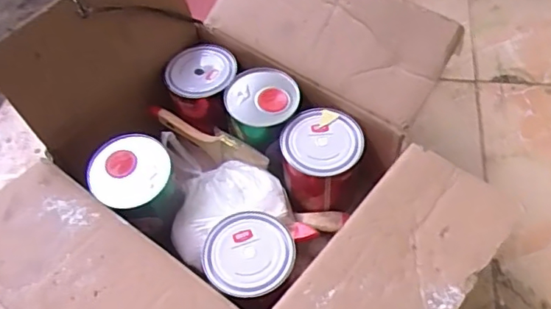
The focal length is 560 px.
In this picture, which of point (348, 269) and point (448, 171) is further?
point (448, 171)

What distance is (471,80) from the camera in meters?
0.93

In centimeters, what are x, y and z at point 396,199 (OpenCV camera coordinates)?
(13.9, 5.2, 63.7)

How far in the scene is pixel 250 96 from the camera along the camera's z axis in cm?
75.3

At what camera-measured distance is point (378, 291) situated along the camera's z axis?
572mm

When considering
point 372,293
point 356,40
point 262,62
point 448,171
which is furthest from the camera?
point 262,62

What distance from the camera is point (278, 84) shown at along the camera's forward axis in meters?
0.76

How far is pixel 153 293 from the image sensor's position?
578 mm

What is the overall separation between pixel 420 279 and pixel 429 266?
0.056ft

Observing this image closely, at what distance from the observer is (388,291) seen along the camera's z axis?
572mm

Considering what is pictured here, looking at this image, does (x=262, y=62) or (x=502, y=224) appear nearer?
(x=502, y=224)

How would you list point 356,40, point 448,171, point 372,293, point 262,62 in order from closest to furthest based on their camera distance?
point 372,293 → point 448,171 → point 356,40 → point 262,62

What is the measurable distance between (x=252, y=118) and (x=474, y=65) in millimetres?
427

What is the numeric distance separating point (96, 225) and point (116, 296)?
9.9 cm

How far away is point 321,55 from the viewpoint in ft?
2.50

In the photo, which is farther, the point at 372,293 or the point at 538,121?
the point at 538,121

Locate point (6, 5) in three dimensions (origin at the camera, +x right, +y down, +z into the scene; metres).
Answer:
(-0.560, -0.310, 1.158)

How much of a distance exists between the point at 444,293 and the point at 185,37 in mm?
507

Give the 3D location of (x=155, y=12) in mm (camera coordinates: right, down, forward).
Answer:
(-166, -198, 774)

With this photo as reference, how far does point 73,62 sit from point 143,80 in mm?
116

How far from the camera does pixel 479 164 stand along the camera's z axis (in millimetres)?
849

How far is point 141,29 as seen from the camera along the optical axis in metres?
0.77

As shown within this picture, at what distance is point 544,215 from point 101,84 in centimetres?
63.2
